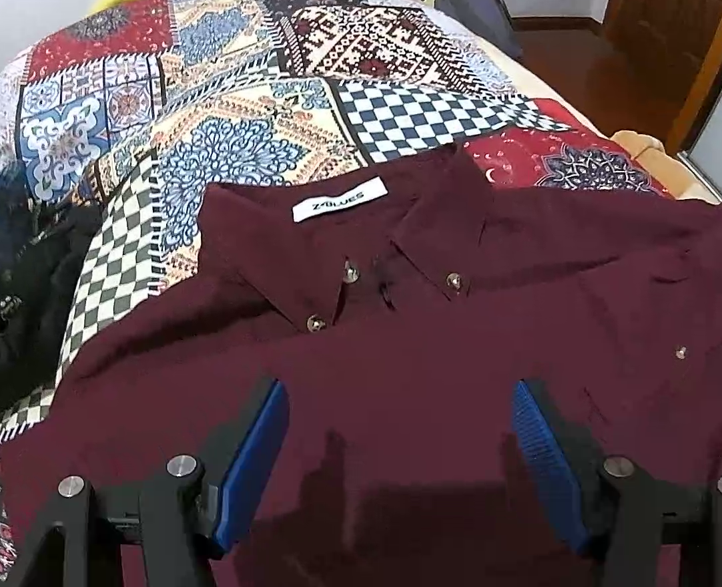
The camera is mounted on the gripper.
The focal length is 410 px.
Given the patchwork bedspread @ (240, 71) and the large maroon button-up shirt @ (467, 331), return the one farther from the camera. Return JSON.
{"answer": "patchwork bedspread"}
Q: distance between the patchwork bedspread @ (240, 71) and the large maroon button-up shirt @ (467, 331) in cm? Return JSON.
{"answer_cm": 41.8}
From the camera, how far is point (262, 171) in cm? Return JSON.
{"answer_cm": 29.9}
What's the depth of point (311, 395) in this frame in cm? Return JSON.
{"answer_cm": 20.3}
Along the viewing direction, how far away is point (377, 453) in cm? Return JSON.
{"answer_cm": 18.0}
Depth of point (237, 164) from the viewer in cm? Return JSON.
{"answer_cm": 30.2}
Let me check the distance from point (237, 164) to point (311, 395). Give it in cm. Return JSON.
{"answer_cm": 19.5}
